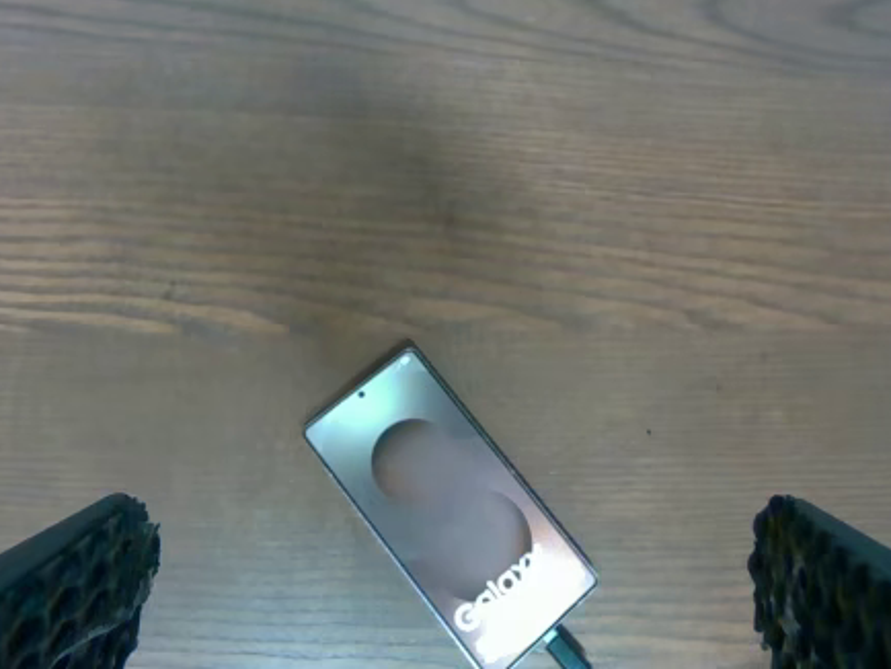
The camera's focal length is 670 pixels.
To have my jaws aim straight at the slim rectangular phone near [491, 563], which way in my camera view: up or down?
Answer:
down
i need the depth for the slim rectangular phone
Report lengths in m. Round it.
Answer:
roughly 0.35 m
Where does the slim rectangular phone sit, left or right, with respect to the gripper?
Answer:
right
